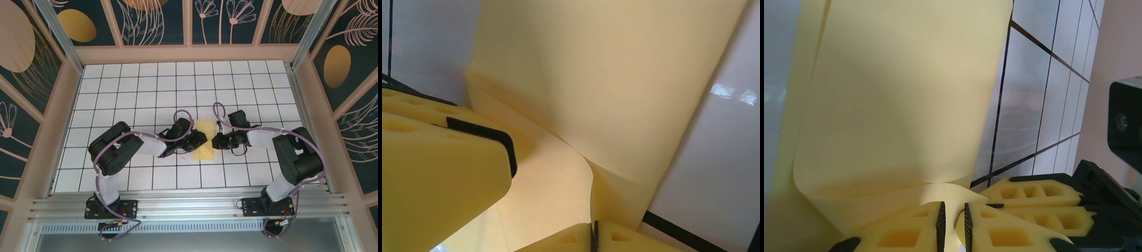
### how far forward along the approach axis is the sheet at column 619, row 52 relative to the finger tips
1.9 cm.

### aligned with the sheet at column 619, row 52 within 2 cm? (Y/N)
N.

